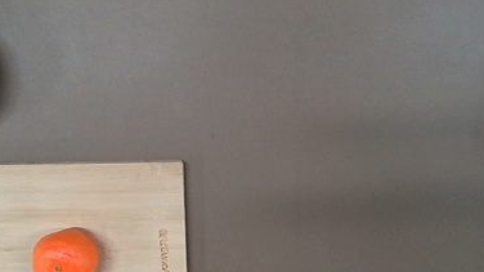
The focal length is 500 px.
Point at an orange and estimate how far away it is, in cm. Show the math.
Position in the image: (65, 255)
Opposite edges: (32, 260), (99, 260)
Size in pixels = 99 - 32 = 67 px
Real size: about 7.6 cm
Depth = focal length * real size / size in pixels = 500 * 7.6 / 67 = 56.7 cm
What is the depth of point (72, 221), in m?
0.617
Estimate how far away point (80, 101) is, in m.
0.603
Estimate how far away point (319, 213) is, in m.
0.622
